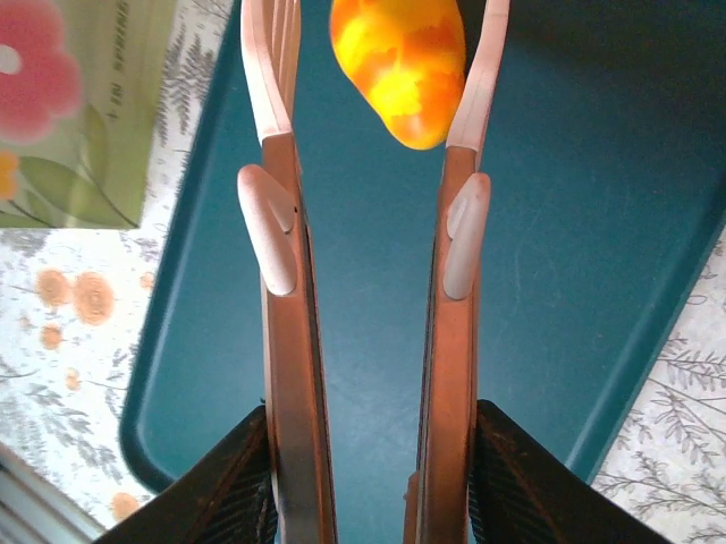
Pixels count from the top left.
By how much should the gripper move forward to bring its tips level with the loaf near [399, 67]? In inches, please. Roughly 5.6 in
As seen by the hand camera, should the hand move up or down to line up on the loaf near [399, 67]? Up
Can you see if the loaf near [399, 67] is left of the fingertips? No
